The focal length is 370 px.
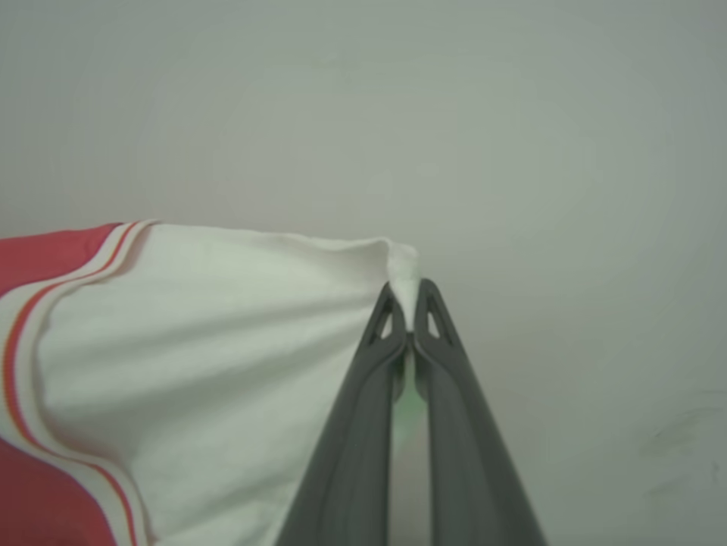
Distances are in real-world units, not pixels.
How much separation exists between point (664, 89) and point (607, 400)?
0.253 m

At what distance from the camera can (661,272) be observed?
25.5 centimetres

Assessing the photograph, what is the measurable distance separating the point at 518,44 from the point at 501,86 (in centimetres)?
2.4

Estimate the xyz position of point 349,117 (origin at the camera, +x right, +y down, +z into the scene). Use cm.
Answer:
(-0.8, -9.6, 23.1)

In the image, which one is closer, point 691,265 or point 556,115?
point 556,115

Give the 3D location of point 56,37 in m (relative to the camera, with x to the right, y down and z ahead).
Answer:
(-0.180, -0.138, 0.226)

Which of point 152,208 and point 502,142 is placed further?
point 152,208

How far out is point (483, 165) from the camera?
23.5 cm

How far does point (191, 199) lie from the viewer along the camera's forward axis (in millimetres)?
259

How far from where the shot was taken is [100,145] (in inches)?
9.83

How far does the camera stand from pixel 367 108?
228mm

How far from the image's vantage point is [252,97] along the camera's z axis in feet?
0.758

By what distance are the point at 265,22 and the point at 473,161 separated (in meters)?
0.147

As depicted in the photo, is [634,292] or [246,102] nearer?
[246,102]

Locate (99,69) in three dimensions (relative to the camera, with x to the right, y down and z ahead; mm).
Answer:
(-157, -121, 231)

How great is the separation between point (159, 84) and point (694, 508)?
63.6cm

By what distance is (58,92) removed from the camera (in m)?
0.238

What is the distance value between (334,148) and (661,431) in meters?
0.389

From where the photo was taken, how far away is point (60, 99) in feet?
0.787

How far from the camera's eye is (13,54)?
0.231 metres

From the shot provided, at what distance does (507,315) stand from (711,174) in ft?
0.569
